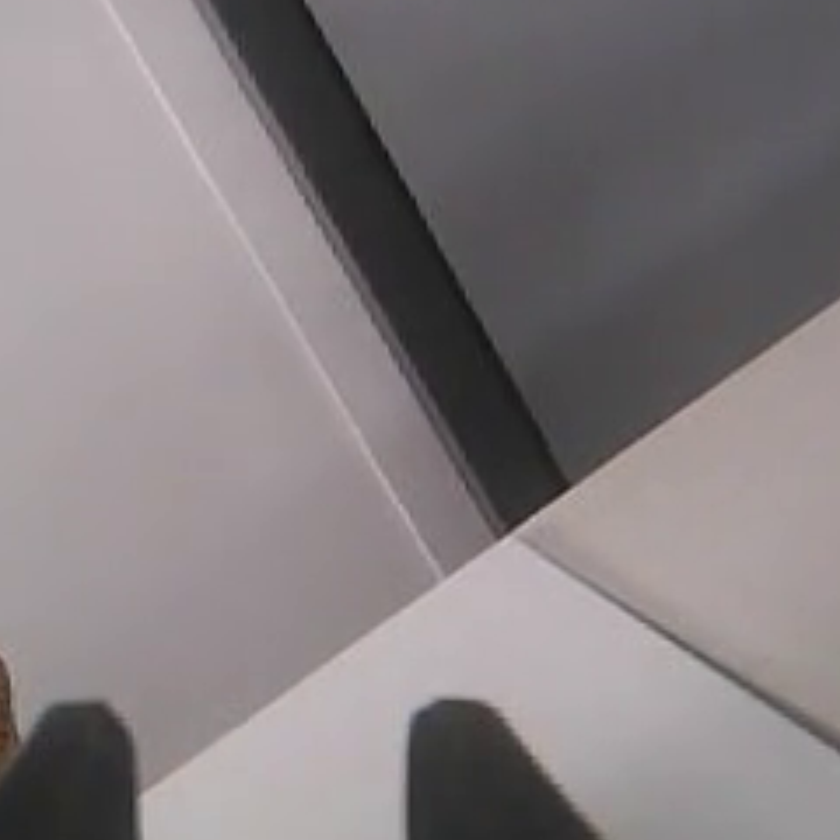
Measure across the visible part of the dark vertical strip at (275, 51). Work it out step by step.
Physical size ≈ 6.3 cm
Edges: (238, 72), (318, 29)
Apparent size = sqrt((318 - 238)^2 + (72 - 29)^2) = 91 px
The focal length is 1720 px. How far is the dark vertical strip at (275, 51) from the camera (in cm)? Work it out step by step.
Distance from the camera = focal length * physical size / apparent size = 1720 * 6.3 / 91 = 119.1 cm
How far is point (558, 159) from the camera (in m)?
1.203
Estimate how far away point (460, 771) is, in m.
0.105
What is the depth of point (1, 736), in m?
0.467
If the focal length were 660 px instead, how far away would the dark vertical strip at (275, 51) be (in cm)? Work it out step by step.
Distance from the camera = focal length * physical size / apparent size = 660 * 6.3 / 91 = 45.7 cm
